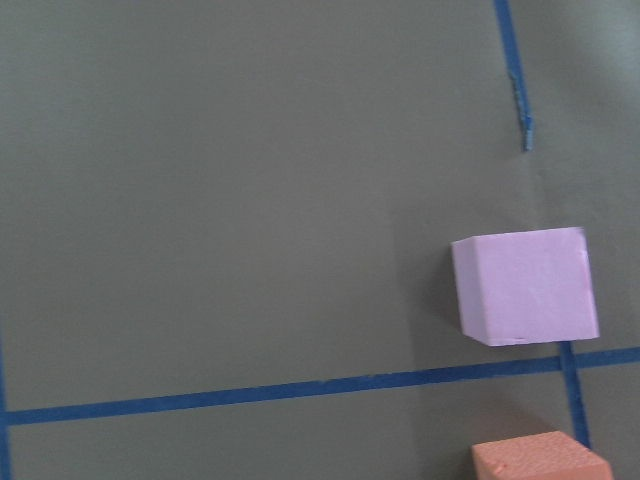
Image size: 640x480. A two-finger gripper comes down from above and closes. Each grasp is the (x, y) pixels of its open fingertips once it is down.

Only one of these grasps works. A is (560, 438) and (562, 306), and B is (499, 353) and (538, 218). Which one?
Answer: B

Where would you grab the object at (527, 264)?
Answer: [[499, 220], [530, 354]]

